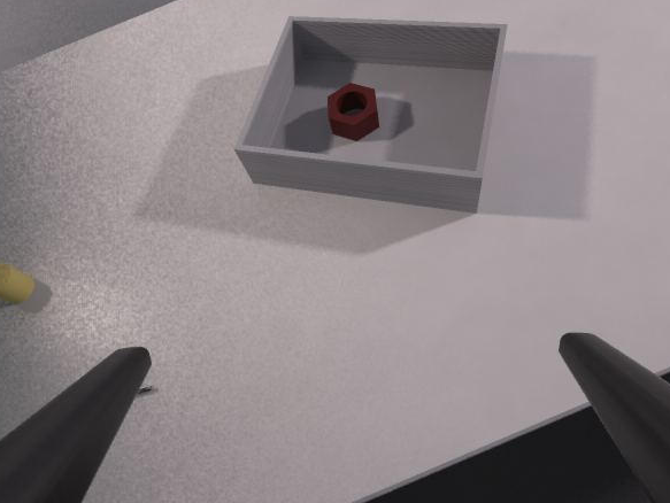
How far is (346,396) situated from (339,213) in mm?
135

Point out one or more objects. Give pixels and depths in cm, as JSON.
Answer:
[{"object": "nut", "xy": [349, 102], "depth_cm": 40.4}, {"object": "cylinder", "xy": [7, 283], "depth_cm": 36.8}, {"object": "tray", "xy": [413, 109], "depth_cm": 40.0}]

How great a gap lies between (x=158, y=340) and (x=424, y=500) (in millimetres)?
735

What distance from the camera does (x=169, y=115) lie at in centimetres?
44.9

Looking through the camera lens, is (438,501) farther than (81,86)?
Yes

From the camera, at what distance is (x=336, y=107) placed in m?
0.389

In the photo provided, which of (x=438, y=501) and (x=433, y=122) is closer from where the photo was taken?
(x=433, y=122)

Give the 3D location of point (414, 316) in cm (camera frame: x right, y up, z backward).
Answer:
(5.3, -4.3, -32.9)

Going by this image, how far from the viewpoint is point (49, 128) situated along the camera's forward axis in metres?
0.470

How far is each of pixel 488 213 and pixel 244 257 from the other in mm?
183

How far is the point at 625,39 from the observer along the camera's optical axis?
1.305 feet

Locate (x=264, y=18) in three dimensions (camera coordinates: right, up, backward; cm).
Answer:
(-6.9, 23.1, -48.5)

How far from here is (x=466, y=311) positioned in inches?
12.76

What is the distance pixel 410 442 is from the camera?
0.971 ft

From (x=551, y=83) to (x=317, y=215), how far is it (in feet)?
0.706

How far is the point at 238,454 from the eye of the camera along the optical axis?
0.310 metres

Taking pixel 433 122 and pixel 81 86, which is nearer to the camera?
pixel 433 122

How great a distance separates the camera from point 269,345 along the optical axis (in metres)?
0.338
